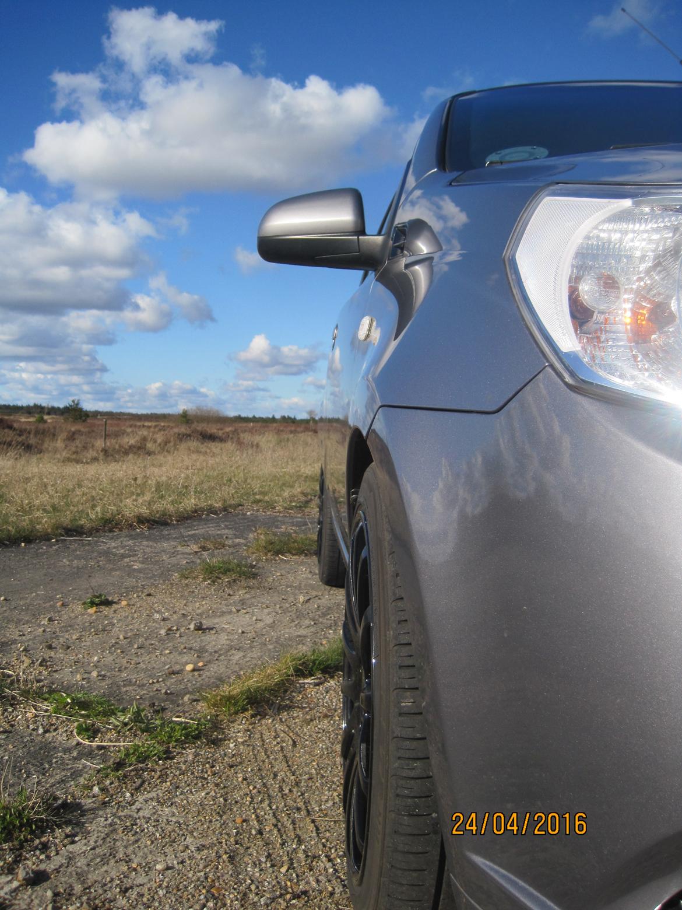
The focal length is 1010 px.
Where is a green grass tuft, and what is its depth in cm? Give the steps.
Location: (273, 680)
Endpoints: (207, 707), (342, 649)
Apparent size = √((342 − 207)² + (707 − 649)²) = 147 px
Actual size ≈ 40.7 cm
Distance from the camera = focal length × actual size ÷ apparent size = 1010 × 40.7 ÷ 147 = 279.6 cm
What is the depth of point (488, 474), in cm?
145.8
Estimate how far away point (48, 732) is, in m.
2.539
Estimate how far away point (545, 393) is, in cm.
144.3
